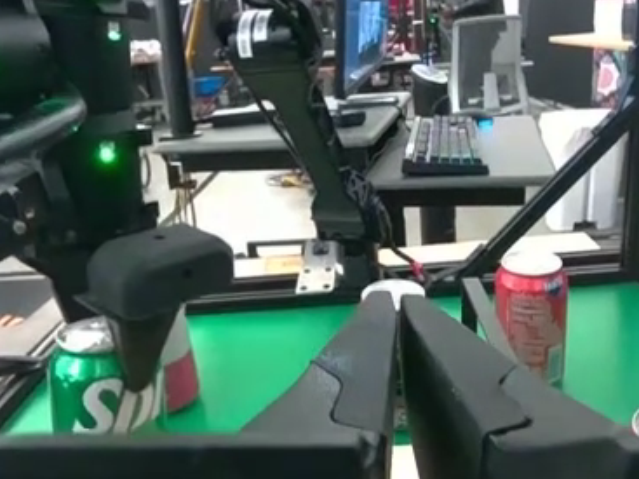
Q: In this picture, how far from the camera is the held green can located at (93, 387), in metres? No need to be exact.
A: 0.32 metres.
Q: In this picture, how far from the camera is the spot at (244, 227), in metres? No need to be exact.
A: 3.41 metres.
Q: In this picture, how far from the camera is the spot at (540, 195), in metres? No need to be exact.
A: 0.68 metres.
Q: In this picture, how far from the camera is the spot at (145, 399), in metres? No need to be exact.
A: 0.34 metres.
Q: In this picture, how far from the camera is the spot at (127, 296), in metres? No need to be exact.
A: 0.25 metres.
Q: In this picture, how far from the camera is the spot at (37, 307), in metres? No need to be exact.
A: 2.80 metres.
